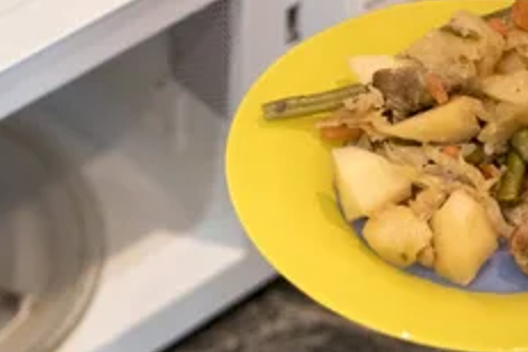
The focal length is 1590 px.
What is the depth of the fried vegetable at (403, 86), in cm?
69.6
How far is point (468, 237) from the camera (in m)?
0.665
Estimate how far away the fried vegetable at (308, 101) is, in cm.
71.2
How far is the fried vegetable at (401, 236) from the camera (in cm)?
66.4
